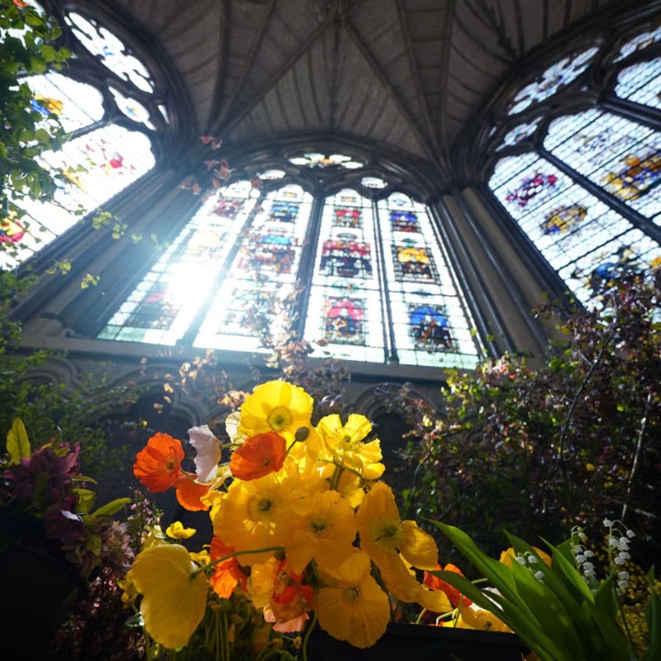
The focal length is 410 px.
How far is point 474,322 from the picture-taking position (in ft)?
18.3

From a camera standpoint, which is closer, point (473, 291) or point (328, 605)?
point (328, 605)

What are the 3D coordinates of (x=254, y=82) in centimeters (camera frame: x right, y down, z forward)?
(-193, -628, 1042)

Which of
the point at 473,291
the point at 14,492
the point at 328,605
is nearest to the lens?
the point at 328,605

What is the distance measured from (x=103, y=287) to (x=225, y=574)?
577 cm

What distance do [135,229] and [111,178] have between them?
1.35 m

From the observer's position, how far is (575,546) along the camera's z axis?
67 cm

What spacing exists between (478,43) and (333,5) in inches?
138

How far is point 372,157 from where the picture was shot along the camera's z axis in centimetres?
1060

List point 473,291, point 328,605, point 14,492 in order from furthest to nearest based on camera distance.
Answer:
point 473,291 > point 14,492 > point 328,605

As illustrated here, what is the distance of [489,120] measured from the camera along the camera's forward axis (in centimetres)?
966

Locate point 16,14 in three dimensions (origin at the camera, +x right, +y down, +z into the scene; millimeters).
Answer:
(-876, -881, 1146)

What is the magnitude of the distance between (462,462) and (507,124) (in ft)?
31.4

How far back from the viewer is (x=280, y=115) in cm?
1090

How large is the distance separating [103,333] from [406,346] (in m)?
3.78

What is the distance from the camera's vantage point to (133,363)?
4434mm

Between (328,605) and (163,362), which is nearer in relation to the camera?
(328,605)

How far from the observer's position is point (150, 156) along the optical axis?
8.53 meters

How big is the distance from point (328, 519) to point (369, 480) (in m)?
0.20

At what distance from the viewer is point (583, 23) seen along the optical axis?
355 inches

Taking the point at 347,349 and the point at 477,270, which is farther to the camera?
the point at 477,270

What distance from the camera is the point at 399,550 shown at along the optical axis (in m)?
0.56

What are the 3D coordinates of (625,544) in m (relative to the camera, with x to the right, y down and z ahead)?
(0.45, 0.33, 0.63)
